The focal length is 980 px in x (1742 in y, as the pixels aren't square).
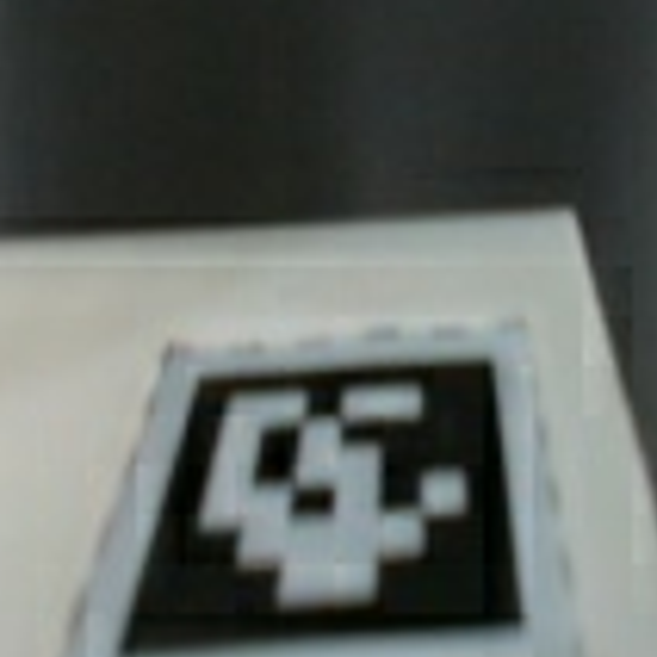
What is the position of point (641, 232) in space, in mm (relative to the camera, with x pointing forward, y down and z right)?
(125, -7, 41)

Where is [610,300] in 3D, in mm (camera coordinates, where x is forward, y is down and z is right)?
(126, -2, 37)

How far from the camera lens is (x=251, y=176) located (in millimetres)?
126

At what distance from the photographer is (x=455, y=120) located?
4.85 inches

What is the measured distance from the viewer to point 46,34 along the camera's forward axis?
0.407 ft

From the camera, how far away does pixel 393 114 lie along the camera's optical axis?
0.12 m

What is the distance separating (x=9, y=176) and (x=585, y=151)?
73mm

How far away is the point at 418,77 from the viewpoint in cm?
12.2

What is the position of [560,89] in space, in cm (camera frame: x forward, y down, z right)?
(12.2, -1.7, 2.9)

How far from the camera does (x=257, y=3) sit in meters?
0.12

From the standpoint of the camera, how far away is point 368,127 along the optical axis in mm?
124

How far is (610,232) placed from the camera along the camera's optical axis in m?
0.12

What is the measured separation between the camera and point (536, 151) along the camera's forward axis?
0.12 metres
